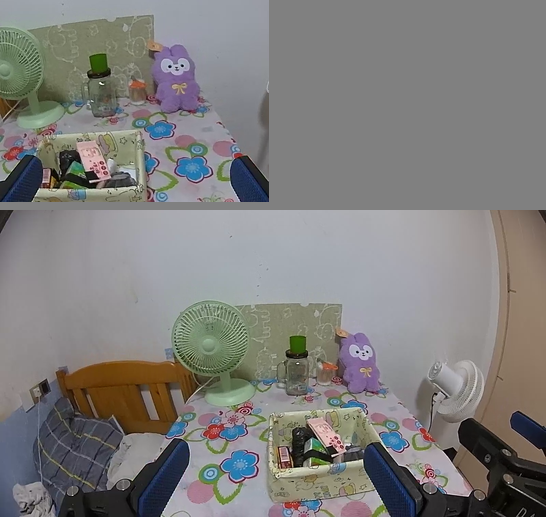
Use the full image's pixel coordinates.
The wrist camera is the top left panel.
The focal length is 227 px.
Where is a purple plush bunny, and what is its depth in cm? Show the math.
Pixel: (176, 79)
Endpoints: (155, 83), (195, 75)
Apparent size = √((195 − 155)² + (83 − 75)²) = 41 px
True size ≈ 12.6 cm
Distance from the camera = focal length × true size ÷ apparent size = 227 × 12.6 ÷ 41 = 69.8 cm
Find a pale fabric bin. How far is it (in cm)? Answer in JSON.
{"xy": [93, 180], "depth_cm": 35.2}
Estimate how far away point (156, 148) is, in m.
0.525
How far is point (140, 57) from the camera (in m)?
0.774
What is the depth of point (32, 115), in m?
0.691
